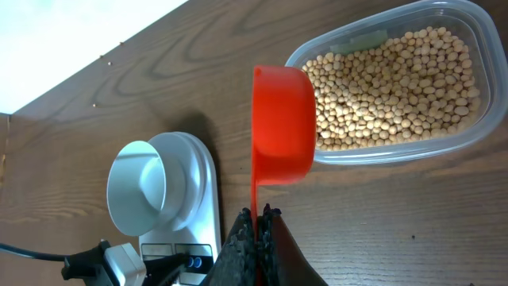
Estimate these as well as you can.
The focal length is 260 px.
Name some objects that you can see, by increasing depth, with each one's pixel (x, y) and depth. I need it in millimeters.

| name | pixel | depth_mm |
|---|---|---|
| clear plastic container | [466, 20] | 191 |
| white kitchen scale | [194, 230] | 343 |
| white plastic cup | [145, 190] | 379 |

